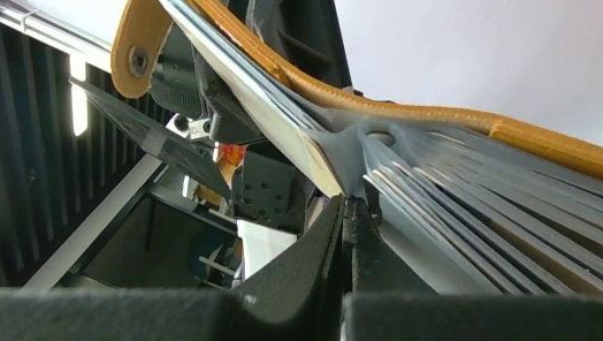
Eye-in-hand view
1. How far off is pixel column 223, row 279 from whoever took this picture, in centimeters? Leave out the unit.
466.0
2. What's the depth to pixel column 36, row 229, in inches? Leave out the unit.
150.5
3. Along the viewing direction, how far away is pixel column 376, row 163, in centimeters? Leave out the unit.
14.8
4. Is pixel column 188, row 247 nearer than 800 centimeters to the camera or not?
yes
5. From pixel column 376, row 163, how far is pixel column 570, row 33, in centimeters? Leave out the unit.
50.2
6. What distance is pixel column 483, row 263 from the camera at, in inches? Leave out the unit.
5.3
